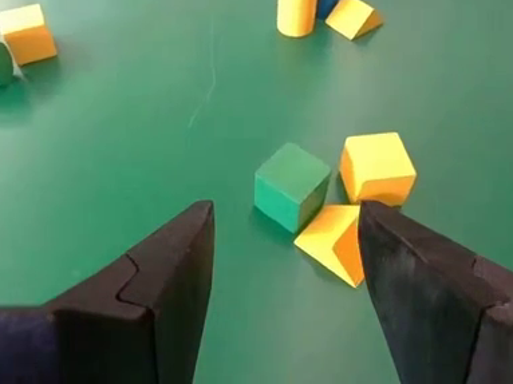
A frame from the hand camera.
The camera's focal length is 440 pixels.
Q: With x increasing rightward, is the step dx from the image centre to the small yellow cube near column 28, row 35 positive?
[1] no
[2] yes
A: 1
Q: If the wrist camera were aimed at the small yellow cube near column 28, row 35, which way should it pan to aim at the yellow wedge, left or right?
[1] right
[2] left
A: 1
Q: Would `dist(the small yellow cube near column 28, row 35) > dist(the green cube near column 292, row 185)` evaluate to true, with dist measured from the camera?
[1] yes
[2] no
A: 1
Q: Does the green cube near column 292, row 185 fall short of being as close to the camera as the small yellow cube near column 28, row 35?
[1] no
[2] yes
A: 1
